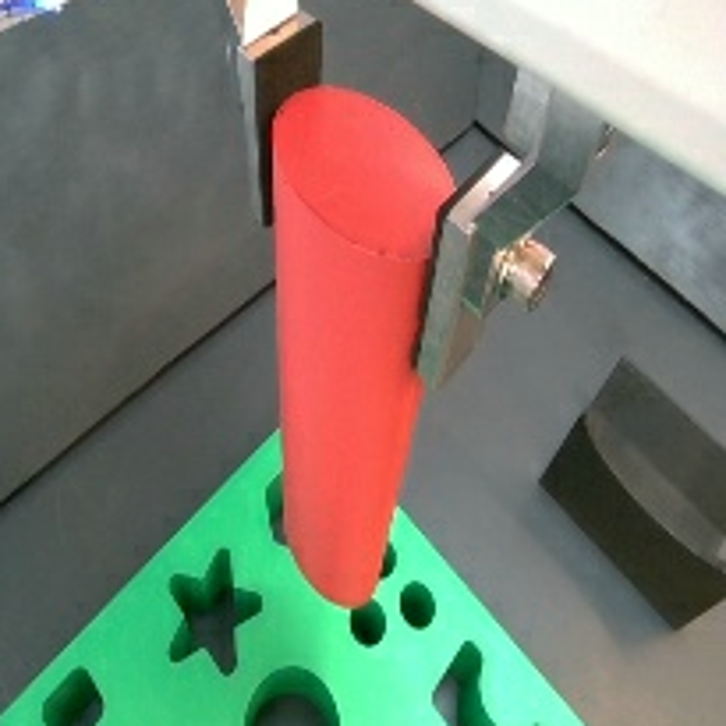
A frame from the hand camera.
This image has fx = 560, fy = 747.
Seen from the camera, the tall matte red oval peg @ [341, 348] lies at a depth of 14.4 cm.
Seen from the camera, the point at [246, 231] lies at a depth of 47.2 cm.
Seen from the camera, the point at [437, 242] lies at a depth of 12.2 cm.
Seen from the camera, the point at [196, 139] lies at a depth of 43.3 cm.
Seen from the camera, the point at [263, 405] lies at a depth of 44.2 cm.
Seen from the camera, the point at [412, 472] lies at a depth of 43.4 cm.
